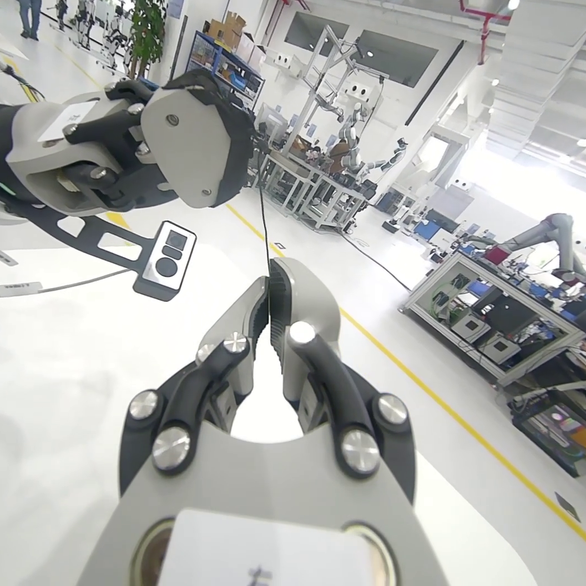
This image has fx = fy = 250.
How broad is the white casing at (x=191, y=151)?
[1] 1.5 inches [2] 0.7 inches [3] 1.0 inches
1
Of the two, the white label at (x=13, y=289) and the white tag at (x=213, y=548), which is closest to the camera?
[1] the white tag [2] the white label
1
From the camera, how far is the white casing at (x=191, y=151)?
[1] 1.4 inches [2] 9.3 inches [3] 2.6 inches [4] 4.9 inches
4
